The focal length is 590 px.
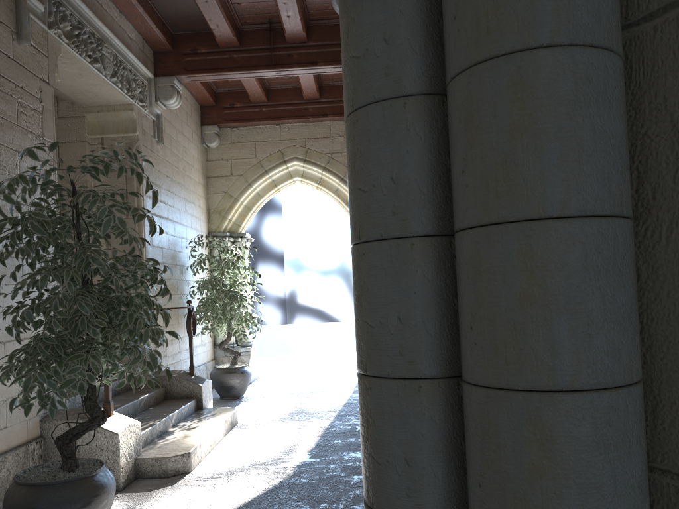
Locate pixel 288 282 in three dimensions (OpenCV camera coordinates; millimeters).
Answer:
(-747, 12, 8537)

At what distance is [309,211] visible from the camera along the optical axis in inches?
336

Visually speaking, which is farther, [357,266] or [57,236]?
[57,236]

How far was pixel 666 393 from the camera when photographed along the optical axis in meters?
0.87

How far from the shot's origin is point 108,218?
216cm

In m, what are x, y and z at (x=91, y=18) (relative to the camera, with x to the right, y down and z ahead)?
(-1.63, -1.74, 3.86)

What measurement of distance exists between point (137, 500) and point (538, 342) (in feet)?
8.72

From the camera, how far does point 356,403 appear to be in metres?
5.15

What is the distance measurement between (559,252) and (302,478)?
8.61 feet

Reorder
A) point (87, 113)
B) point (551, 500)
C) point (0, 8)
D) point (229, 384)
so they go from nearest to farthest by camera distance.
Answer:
point (551, 500)
point (0, 8)
point (87, 113)
point (229, 384)

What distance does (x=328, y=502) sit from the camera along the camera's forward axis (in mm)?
2736

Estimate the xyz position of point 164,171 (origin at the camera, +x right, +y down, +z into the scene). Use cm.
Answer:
(-157, -99, 527)

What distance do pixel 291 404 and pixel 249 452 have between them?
1.59 metres

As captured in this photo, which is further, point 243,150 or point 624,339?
point 243,150

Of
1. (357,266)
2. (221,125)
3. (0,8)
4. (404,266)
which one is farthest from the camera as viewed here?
(221,125)

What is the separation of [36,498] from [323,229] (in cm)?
662

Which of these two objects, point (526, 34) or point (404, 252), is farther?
point (404, 252)

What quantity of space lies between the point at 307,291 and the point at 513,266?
7.75m

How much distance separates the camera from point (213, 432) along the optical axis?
3.86m

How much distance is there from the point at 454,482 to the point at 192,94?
6.00 meters

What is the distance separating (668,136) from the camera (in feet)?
2.81

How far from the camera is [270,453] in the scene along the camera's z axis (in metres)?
3.65

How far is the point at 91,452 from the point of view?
10.0 feet
